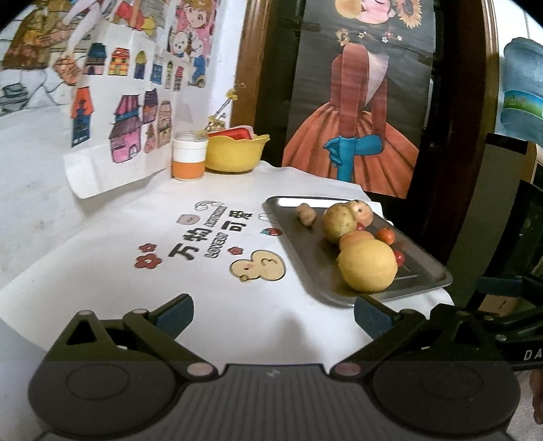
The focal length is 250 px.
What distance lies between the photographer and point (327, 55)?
0.805m

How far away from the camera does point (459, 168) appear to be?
2.644 ft

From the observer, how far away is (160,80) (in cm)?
38.3

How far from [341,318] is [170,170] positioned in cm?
50.9

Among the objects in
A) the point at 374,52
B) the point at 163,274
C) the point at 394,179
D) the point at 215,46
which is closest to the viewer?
the point at 163,274

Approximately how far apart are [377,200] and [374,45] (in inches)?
27.84

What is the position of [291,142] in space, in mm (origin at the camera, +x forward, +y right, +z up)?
(982, 72, 380)

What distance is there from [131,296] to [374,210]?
1.597ft

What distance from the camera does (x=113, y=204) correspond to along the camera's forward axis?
351mm

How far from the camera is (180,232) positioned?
1.079 ft

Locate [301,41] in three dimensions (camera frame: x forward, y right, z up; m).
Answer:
(0.781, 0.110, 0.778)

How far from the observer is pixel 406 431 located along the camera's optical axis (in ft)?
0.106

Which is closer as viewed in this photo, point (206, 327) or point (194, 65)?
point (206, 327)

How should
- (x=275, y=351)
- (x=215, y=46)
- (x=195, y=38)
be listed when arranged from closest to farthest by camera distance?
1. (x=275, y=351)
2. (x=195, y=38)
3. (x=215, y=46)

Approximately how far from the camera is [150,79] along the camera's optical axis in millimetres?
345

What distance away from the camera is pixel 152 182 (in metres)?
0.466

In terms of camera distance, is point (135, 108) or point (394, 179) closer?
point (135, 108)

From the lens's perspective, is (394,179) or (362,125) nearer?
(362,125)

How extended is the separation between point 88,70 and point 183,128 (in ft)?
1.189

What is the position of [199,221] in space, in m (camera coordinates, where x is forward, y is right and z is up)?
(0.367, -0.112, 0.021)

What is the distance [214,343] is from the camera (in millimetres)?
178

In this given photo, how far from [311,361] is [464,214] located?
946mm

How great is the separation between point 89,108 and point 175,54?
0.280m
